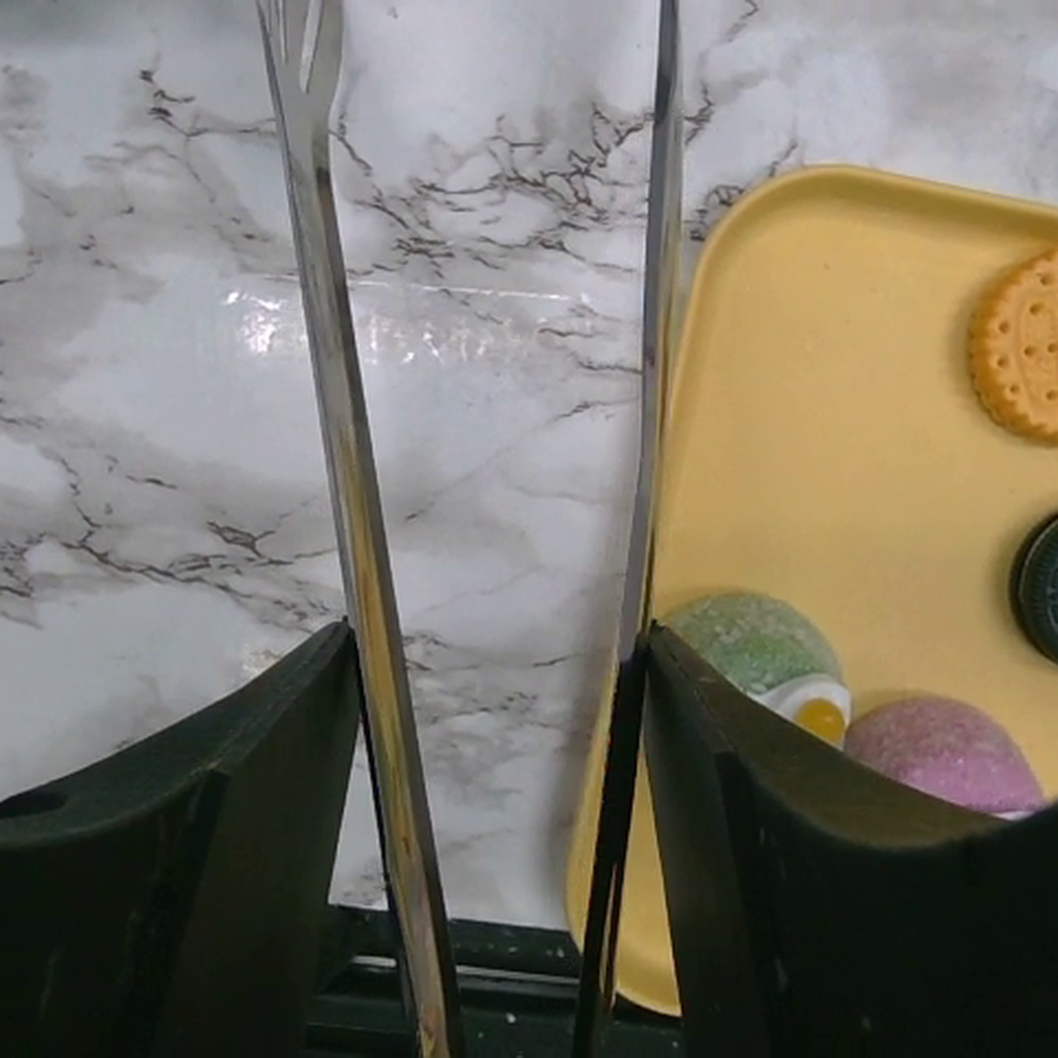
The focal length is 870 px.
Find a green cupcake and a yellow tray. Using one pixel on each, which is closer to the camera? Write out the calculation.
Green cupcake: at (759, 640), depth ≈ 20.3 cm
Yellow tray: at (843, 479), depth ≈ 22.5 cm
Depths: 20.3 < 22.5
Closer: green cupcake
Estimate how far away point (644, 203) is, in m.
0.223
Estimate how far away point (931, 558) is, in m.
0.226
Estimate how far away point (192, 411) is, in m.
0.232
